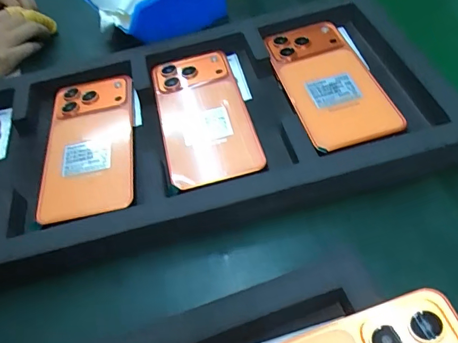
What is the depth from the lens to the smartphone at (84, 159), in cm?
36.6
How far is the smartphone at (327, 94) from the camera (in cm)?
38.0
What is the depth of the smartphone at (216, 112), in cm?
37.4
